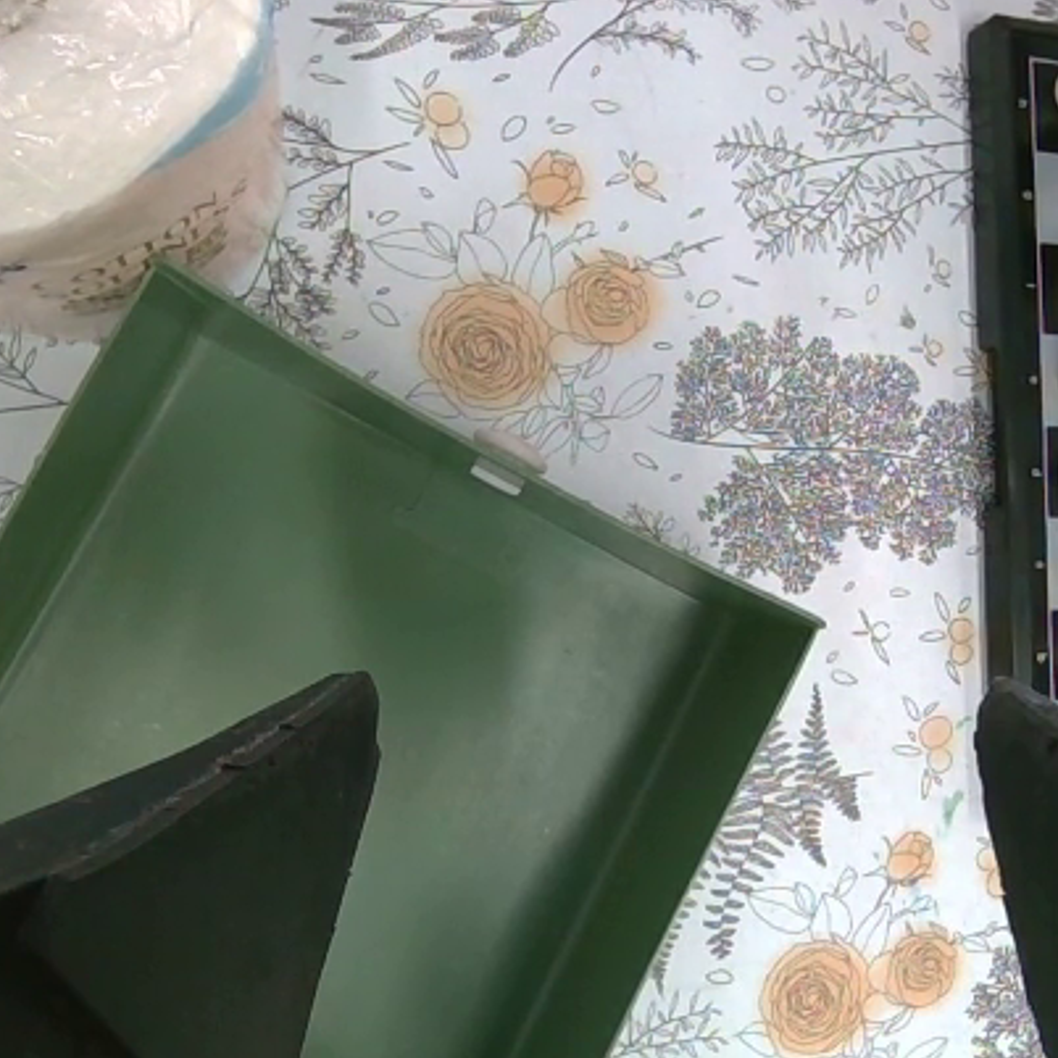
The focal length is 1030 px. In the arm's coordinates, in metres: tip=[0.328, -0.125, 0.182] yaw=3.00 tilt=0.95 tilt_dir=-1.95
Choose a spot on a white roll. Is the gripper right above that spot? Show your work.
White roll: pixel (61, 111)
Spot straight below the gripper: (498, 651)
Error right in the image ≈ -0.095 m
Error up in the image ≈ 0.099 m
Image right, in the arm's axes = (cos(yaw), sin(yaw)) = (cos(3.00), sin(3.00)) = (-0.990, 0.141)
Image up, in the arm's axes = (-sin(yaw), cos(yaw)) = (-0.141, -0.990)
Move = error right × image right + error up × image up = -0.095 × (-0.990, 0.141) + 0.099 × (-0.141, -0.990) = (0.080, -0.111) m
New position = tip + move = (0.328, -0.125) + (0.080, -0.111) = (0.408, -0.236) m
Distance to move = √(0.080² + (-0.111)²) = 0.137 m
Lined up (within 0.02 m)? 0.137 ≥ 0.02, so no
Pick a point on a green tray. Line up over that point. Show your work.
Green tray: pixel (238, 530)
Spot straight below the gripper: (498, 651)
Error right in the image ≈ -0.073 m
Error up in the image ≈ 0.033 m
Image right, in the arm's axes = (cos(yaw), sin(yaw)) = (cos(3.00), sin(3.00)) = (-0.990, 0.141)
Image up, in the arm's axes = (-sin(yaw), cos(yaw)) = (-0.141, -0.990)
Move = error right × image right + error up × image up = -0.073 × (-0.990, 0.141) + 0.033 × (-0.141, -0.990) = (0.068, -0.043) m
New position = tip + move = (0.328, -0.125) + (0.068, -0.043) = (0.396, -0.168) m
Distance to move = √(0.068² + (-0.043)²) = 0.080 m
Already lined up (within 0.02 m)? 0.080 ≥ 0.02, so no
